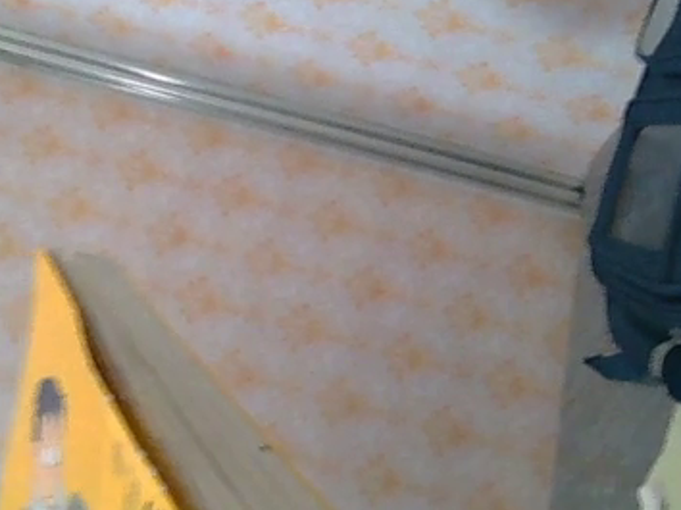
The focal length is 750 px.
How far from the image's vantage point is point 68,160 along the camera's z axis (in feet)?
3.002

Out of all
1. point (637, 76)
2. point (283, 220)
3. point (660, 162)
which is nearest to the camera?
point (660, 162)

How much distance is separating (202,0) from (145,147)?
0.203 meters

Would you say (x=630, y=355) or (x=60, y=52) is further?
(x=60, y=52)

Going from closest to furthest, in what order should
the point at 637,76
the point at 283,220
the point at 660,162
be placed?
the point at 660,162 < the point at 637,76 < the point at 283,220

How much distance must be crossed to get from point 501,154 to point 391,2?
272 millimetres

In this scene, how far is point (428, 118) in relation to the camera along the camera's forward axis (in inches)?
36.33

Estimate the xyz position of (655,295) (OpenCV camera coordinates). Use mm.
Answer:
(187, 24, 450)

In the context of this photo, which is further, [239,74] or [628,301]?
[239,74]

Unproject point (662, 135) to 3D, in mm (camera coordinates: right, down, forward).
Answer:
(202, -75, 478)

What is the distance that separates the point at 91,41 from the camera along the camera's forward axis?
3.058ft

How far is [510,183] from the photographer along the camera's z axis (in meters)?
0.951

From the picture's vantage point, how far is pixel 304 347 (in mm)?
861

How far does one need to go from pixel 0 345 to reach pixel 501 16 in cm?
63.4

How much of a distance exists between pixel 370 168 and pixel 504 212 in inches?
7.06

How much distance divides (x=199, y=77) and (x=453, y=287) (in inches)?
16.13

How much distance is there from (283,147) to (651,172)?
1.816 feet

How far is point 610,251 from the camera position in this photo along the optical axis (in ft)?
1.684

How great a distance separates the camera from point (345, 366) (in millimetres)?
857

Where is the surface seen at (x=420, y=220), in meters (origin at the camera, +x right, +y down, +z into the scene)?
(0.098, -0.042, 0.941)

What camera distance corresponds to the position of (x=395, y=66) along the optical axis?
0.852 meters

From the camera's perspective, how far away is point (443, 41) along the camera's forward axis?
0.799 meters

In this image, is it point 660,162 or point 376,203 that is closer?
point 660,162
